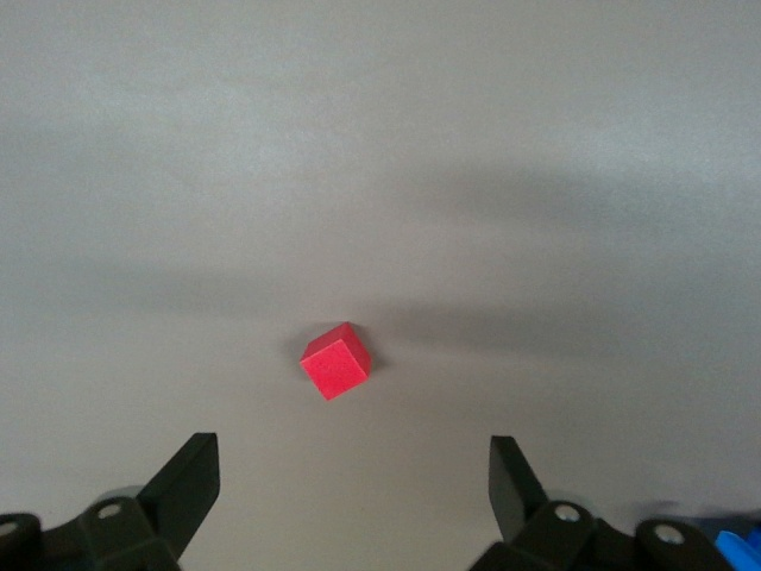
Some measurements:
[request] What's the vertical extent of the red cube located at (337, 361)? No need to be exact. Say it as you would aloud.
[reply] three centimetres
